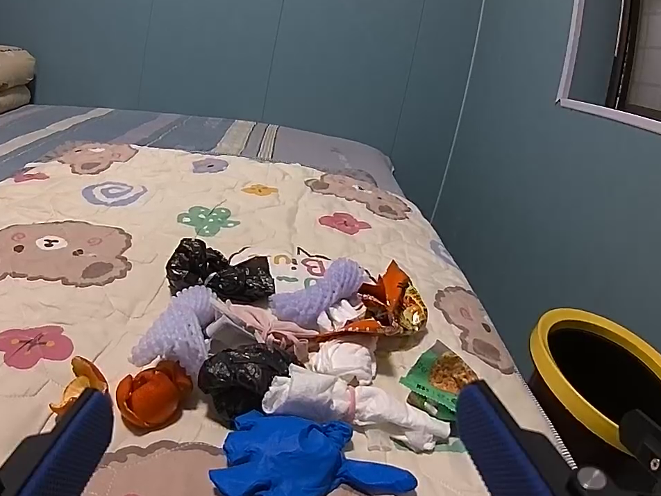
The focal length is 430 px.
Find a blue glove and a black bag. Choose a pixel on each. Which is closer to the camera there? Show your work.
Blue glove: pixel (298, 461), depth: about 25.3 cm
Black bag: pixel (239, 369), depth: about 30.2 cm
Comparison: 25.3 < 30.2
Closer: blue glove
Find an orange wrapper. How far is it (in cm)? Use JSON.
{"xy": [387, 300], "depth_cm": 41.9}
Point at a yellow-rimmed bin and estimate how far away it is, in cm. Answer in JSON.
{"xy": [613, 331], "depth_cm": 47.4}
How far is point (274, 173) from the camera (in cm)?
87.3
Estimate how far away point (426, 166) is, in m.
1.843
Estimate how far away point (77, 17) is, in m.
1.642
